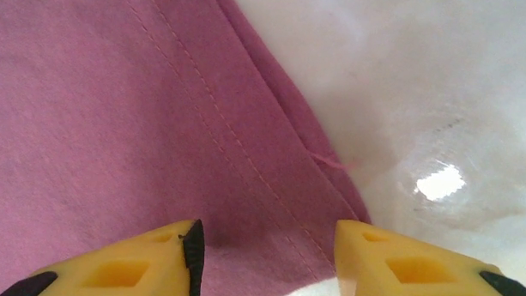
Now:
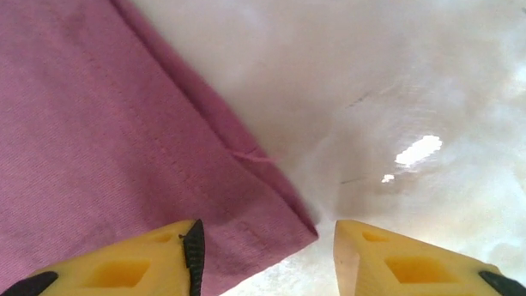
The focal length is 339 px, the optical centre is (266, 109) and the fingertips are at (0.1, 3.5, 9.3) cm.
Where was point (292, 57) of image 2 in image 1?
[385, 72]
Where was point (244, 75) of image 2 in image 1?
[333, 80]
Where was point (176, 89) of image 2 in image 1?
[261, 82]
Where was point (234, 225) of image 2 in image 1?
[298, 231]
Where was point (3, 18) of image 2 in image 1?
out of view
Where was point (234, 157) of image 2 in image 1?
[313, 159]
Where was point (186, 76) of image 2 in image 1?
[273, 71]
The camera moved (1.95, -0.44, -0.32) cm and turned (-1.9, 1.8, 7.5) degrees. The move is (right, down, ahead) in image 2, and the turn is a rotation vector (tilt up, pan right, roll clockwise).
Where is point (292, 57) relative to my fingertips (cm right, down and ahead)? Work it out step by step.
Match in image 1: (385, 72)
Lens distortion: small
With the camera's turn undone = (385, 72) rotated by (1.9, -1.8, -7.5) degrees = (367, 47)
Shift in x = 367 - 292 = 75 px
Pixels from centre = 367 - 266 = 101 px
Depth = (focal length * move right - pixels from centre * move ahead) / shift = (339 * 1.95 - 101 * (-0.32)) / 75 = (661.05 - (-32.32)) / 75 = 693.37 / 75 = 9.2 cm
Right of the camera = (x - centre x) * depth / focal length = (292 - 266) * 9.2 / 339 = 0.7 cm
Down from the camera = (y - centre y) * depth / focal length = (57 - 109) * 9.2 / 339 = -1.4 cm
From the fingertips = (right, down, depth) - fingertips = (0.7, -1.4, 9.2) - (0.1, 3.5, 9.3) = (0.6, -4.9, -0.1) cm
Is that point where the fingertips would close? no
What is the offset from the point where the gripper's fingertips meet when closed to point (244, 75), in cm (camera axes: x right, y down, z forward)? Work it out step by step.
Match in image 1: (333, 80)
Lens distortion: small
With the camera's turn undone = (333, 80) rotated by (1.9, -1.8, -7.5) degrees = (317, 61)
Shift in x = 317 - 244 = 73 px
Pixels from centre = 317 - 266 = 51 px
Depth = (focal length * move right - pixels from centre * move ahead) / shift = (339 * 1.95 - 51 * (-0.32)) / 73 = (661.05 - (-16.32)) / 73 = 677.37 / 73 = 9.3 cm
Right of the camera = (x - centre x) * depth / focal length = (244 - 266) * 9.3 / 339 = -0.6 cm
Down from the camera = (y - centre y) * depth / focal length = (75 - 109) * 9.3 / 339 = -0.9 cm
From the fingertips = (right, down, depth) - fingertips = (-0.6, -0.9, 9.3) - (0.1, 3.5, 9.3) = (-0.7, -4.4, 0.0) cm
Is that point where the fingertips would close? no
